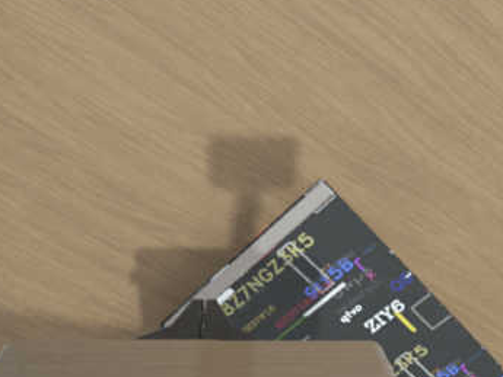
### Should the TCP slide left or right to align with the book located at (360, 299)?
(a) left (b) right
b

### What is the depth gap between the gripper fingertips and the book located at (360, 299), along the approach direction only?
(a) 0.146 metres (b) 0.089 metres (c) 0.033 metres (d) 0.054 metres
b

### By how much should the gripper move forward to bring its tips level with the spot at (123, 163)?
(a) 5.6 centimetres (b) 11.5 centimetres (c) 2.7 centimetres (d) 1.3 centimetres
b

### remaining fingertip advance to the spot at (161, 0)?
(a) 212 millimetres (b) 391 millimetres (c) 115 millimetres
c

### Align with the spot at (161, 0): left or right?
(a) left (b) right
a

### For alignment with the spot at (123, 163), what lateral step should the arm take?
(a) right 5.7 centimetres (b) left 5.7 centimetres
b

